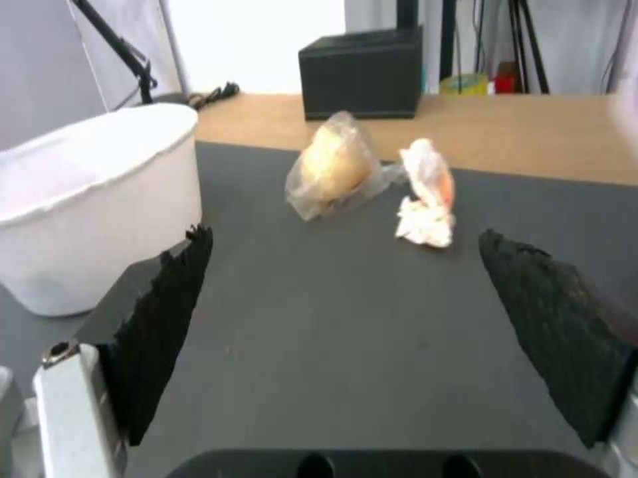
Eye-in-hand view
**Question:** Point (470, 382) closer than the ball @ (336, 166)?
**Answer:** yes

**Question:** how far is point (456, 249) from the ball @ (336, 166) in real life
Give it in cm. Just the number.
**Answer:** 14.1

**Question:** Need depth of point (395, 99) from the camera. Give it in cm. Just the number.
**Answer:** 56.3

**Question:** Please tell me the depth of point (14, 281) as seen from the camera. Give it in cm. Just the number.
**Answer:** 26.1

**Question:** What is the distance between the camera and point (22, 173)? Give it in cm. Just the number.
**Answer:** 35.7

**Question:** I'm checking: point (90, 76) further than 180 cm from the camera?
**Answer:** no

